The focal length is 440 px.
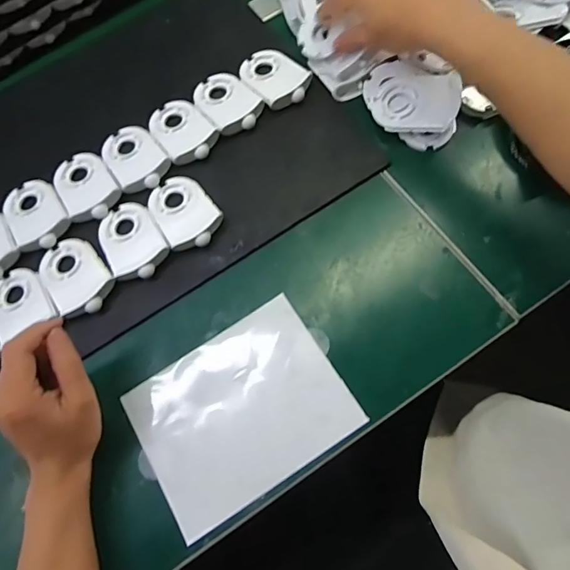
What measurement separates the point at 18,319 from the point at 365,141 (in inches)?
15.07

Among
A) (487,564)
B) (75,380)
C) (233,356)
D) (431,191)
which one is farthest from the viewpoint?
(431,191)

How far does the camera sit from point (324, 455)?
1.174 ft

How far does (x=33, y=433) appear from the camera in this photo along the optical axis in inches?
12.15

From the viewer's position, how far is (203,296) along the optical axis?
0.413 meters

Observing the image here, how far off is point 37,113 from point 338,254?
0.409m

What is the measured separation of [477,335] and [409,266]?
8.4 centimetres

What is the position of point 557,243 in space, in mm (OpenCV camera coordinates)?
(256, -39, 412)

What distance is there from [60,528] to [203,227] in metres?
0.270

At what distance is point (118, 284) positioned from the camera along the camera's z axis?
42.2 cm

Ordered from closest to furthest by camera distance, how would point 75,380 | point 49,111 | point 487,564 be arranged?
point 487,564, point 75,380, point 49,111

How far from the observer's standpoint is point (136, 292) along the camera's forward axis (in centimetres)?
42.3

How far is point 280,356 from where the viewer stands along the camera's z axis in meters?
0.394

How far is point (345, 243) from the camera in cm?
41.9

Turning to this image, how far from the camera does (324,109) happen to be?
47.1cm

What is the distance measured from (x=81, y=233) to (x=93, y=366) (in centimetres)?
14.2

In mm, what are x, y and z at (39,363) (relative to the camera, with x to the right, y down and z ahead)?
(-178, 57, 317)

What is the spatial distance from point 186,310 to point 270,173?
0.164 meters

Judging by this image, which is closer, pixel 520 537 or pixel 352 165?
pixel 520 537

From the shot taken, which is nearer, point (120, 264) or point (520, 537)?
point (520, 537)

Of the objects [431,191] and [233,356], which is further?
[431,191]

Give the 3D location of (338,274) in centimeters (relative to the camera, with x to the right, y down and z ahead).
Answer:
(5.0, -1.0, 40.9)

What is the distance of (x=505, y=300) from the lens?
387mm
